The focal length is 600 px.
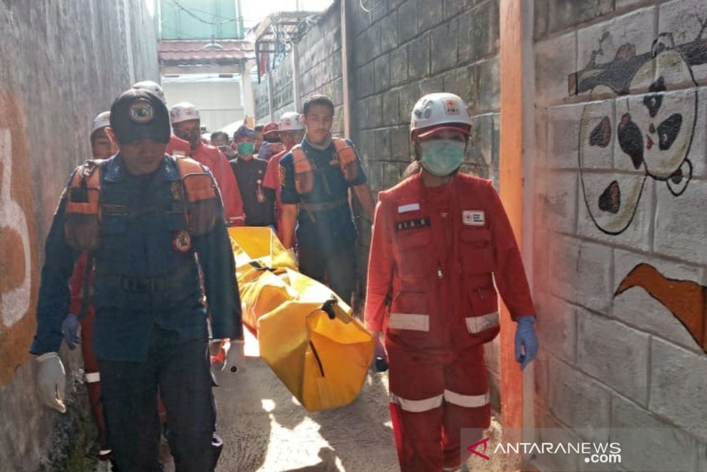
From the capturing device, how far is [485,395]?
2840 millimetres

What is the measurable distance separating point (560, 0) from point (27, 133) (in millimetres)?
2805

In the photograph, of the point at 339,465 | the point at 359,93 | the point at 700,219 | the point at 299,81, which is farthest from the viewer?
the point at 299,81

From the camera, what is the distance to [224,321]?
2648 mm

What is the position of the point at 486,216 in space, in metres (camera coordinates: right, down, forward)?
(0.61, -0.09, 2.74)

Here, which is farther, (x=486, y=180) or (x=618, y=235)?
(x=486, y=180)

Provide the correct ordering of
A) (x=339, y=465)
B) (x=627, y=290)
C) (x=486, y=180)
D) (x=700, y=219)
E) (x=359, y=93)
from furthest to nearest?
(x=359, y=93)
(x=339, y=465)
(x=486, y=180)
(x=627, y=290)
(x=700, y=219)

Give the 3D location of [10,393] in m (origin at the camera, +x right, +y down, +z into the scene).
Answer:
(-1.56, 0.72, 2.72)

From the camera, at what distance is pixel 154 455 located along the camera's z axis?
104 inches

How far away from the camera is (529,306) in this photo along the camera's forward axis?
8.99ft

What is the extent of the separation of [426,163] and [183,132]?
11.3ft

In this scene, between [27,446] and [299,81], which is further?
[299,81]

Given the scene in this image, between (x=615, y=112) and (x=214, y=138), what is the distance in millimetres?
10232

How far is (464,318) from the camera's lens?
273 centimetres

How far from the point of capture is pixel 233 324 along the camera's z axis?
8.74ft

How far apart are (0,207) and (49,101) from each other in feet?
4.50

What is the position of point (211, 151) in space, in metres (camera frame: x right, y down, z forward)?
(-1.32, -0.78, 5.57)

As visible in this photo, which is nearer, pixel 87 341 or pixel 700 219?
pixel 700 219

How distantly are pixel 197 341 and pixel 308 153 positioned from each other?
2292 millimetres

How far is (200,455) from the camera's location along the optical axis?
258 centimetres

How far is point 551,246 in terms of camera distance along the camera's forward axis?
9.55 feet

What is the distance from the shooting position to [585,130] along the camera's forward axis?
256cm

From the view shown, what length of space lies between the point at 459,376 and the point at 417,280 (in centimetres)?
49
